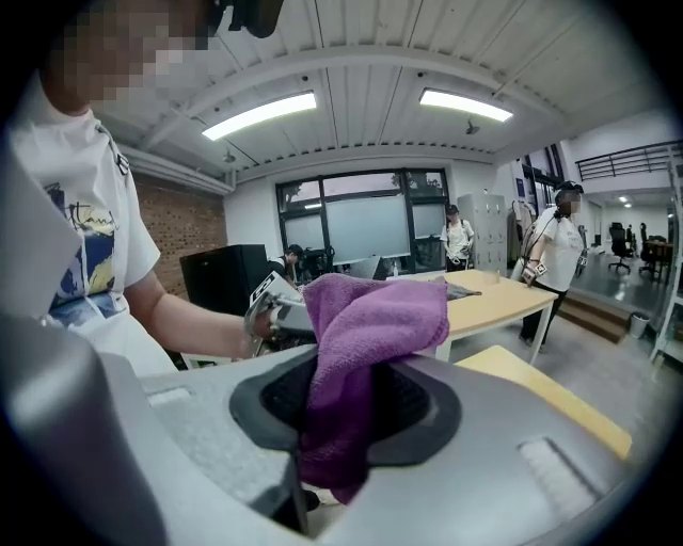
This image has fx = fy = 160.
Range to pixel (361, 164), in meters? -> Pixel (361, 164) has a depth from the camera of 2.619 m.
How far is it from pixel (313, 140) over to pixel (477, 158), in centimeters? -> Pixel (313, 140) and pixel (477, 158) sit about 316.9 cm from each other.
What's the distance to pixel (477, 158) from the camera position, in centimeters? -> Relative to the camera, pixel (477, 158) sits at a depth of 236.0 cm.
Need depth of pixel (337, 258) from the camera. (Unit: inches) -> The distance between the lens and pixel (337, 258) is 122.5 in.
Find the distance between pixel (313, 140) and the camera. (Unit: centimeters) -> From the lens, pixel (313, 140) is about 203.7 cm away.
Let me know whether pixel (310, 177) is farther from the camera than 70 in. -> Yes.
